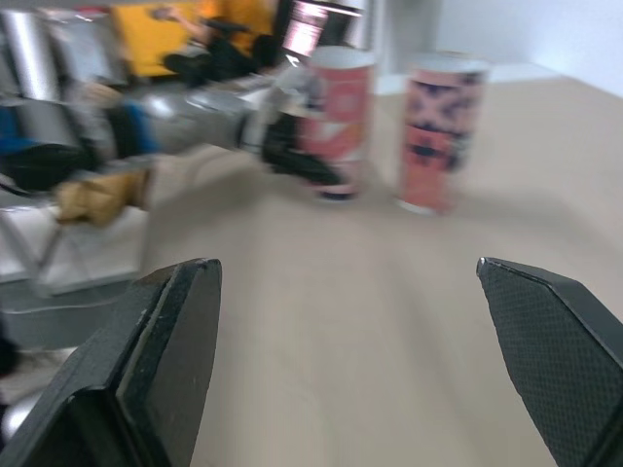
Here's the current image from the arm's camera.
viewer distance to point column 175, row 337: 6.5cm
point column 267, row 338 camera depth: 27.8cm
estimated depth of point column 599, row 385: 6.2cm
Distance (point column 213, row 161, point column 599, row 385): 47.2cm
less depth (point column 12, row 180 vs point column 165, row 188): Point column 12, row 180
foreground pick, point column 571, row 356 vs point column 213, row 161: Point column 571, row 356
